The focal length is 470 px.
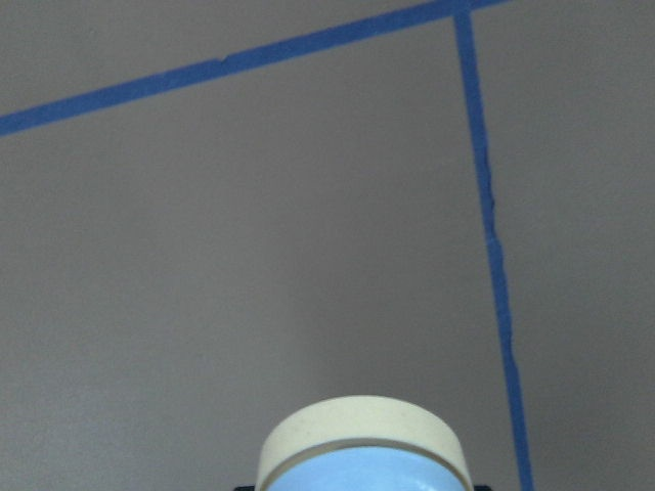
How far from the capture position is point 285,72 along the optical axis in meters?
0.26

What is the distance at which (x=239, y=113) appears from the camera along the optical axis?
266 millimetres

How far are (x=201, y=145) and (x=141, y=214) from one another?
54 millimetres

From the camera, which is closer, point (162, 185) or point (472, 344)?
point (162, 185)

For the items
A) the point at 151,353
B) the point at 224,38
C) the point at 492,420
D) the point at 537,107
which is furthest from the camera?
the point at 492,420

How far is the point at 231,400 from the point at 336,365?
7.3 centimetres

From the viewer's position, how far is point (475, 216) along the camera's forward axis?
0.29m

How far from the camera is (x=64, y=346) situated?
11.67 inches

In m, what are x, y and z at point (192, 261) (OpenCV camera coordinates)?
(-0.081, 0.008, 0.287)

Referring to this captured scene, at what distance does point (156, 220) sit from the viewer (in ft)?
0.92

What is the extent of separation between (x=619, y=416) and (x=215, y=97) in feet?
1.16

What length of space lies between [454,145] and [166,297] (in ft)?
0.65

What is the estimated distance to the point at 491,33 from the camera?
0.27m

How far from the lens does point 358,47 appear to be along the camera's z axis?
26.1cm

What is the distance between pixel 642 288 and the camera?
0.32m

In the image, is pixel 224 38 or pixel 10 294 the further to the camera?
pixel 10 294

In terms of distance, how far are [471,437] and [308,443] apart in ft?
0.85

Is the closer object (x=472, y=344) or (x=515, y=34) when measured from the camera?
(x=515, y=34)

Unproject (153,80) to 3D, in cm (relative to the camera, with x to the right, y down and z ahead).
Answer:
(-9.5, -9.1, 25.8)

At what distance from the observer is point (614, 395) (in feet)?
1.11

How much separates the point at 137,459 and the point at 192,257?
0.15 meters

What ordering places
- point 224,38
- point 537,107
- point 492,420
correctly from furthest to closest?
point 492,420
point 537,107
point 224,38

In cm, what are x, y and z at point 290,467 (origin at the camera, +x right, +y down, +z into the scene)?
(-0.9, 5.5, 11.9)
